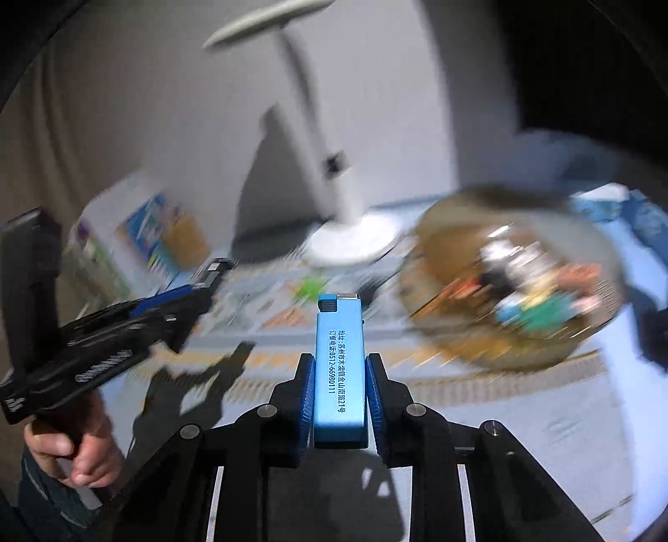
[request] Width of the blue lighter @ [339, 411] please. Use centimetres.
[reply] about 2.2 centimetres
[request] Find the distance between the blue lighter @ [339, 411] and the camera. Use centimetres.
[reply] about 9.9 centimetres
